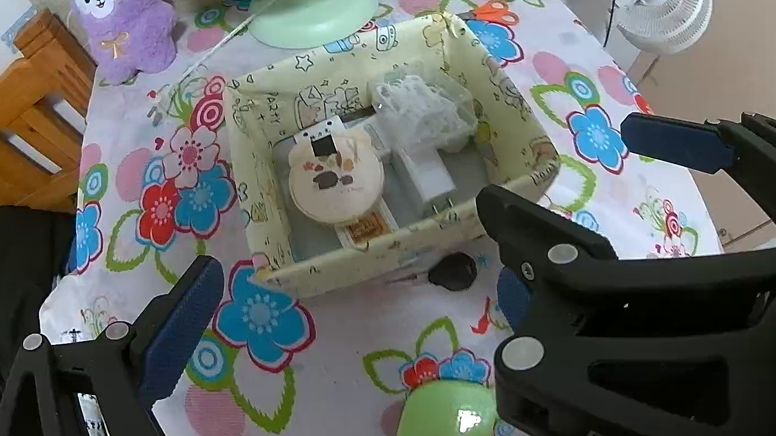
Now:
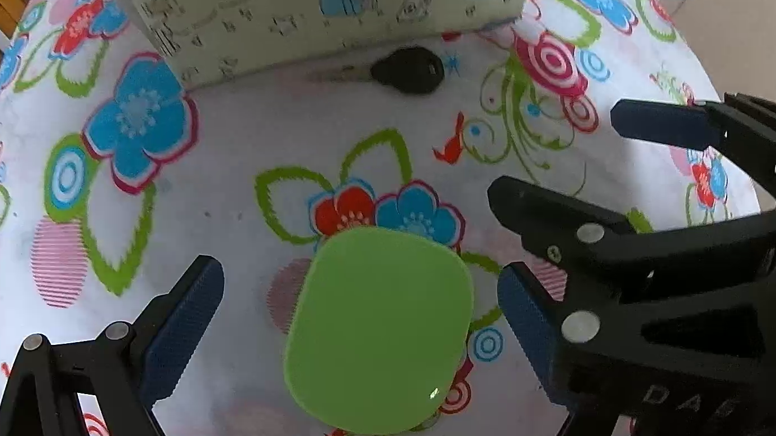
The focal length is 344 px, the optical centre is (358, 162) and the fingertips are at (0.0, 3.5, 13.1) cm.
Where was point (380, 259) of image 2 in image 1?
[444, 397]
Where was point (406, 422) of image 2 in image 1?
out of view
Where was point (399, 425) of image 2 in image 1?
out of view
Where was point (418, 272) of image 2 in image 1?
[465, 400]
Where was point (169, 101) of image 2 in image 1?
[285, 309]
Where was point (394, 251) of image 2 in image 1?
[451, 391]
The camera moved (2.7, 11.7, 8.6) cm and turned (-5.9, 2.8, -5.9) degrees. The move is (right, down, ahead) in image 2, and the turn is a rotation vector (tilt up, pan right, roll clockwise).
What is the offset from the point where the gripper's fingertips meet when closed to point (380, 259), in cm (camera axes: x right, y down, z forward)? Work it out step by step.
Match in image 1: (444, 397)
Lens distortion: too large to triangulate
Depth by eye ≈ 14.0 cm
Right of the camera ≈ 0.9 cm
Down from the camera ≈ 4.1 cm
From the fingertips = (right, down, depth) − fingertips = (0.9, 4.1, 14.0) − (0.0, 3.5, 13.1) = (0.9, 0.6, 0.9) cm
Would closing now pinch that exact spot? maybe
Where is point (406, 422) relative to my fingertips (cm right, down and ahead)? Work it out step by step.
Match in image 1: out of view, so can't triangulate
Depth by eye ≈ 11.3 cm
Right of the camera ≈ 2.0 cm
Down from the camera ≈ 10.9 cm
From the fingertips = (right, down, depth) − fingertips = (2.0, 10.9, 11.3) − (0.0, 3.5, 13.1) = (2.0, 7.4, -1.8) cm
Would closing now pinch that exact spot? no
